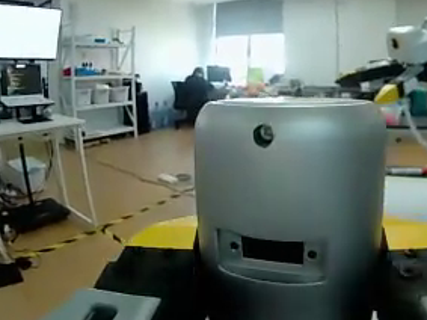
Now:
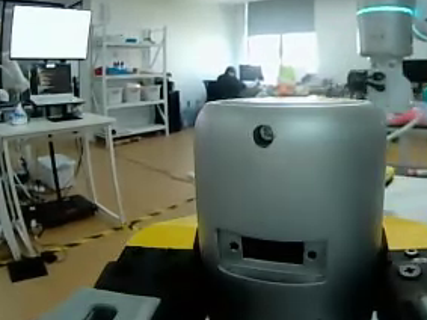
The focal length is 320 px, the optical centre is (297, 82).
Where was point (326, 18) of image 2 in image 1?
[294, 20]
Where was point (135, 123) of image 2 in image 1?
[103, 124]
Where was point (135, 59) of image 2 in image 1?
[103, 60]
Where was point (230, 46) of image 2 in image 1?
[197, 46]
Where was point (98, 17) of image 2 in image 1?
[67, 16]
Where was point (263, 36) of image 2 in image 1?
[231, 37]
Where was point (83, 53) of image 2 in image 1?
[53, 53]
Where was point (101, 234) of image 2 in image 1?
[75, 239]
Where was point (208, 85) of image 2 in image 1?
[177, 86]
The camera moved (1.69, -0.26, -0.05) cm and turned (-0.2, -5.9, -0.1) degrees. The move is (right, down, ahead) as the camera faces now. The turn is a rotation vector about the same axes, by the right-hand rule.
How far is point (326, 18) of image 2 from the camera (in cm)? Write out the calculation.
In image 1: (294, 20)
Lens distortion: small
Corrected for the turn = (294, 20) rotated by (0.2, 5.9, 0.1) degrees = (327, 19)
Disparity in x = 327 - 326 = 1 px, too small to triangulate
Depth by eye: about 525.6 cm
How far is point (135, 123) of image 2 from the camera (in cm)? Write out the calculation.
In image 1: (103, 124)
Lens distortion: too large to triangulate
Depth by eye: about 455.3 cm
